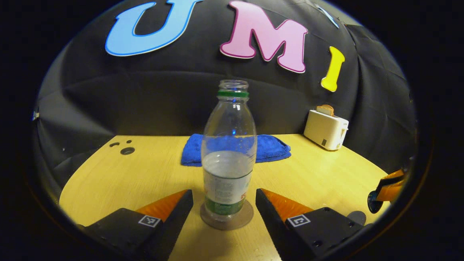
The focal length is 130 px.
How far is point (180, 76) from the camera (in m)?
0.315
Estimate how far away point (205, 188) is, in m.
0.135
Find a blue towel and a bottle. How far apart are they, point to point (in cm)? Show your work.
Blue towel: at (273, 151), depth ≈ 36.5 cm
Bottle: at (228, 143), depth ≈ 10.6 cm
Gap across the image ≈ 15.2 cm
Depth gap = 36.5 − 10.6 = 25.9 cm
Straight-line distance = √(gap across the image² + depth gap²) = √(15.2² + 25.9²) = 30.0 cm
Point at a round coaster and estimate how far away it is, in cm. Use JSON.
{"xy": [243, 217], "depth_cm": 16.4}
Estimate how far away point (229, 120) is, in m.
0.103
